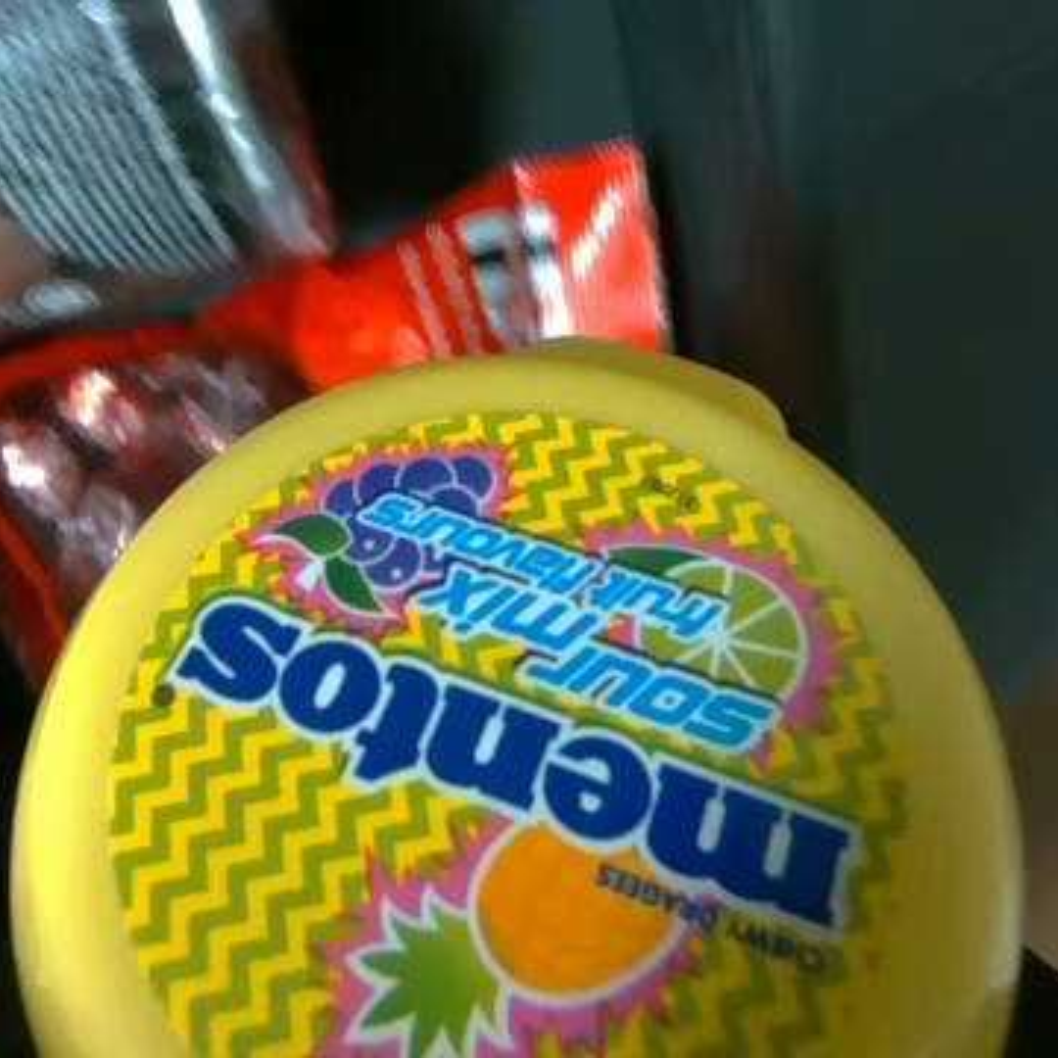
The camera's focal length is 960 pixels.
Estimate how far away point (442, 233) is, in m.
0.192
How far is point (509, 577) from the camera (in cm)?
6.9
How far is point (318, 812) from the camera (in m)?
0.061
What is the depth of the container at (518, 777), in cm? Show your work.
Actual size ≈ 6.5 cm
Edge pixels: (46, 697), (986, 700)
Size in pixels = √((986 - 46)² + (700 - 697)²) = 940 px
Distance = focal length × actual size / size in pixels = 960 × 6.5 / 940 = 6.6 cm
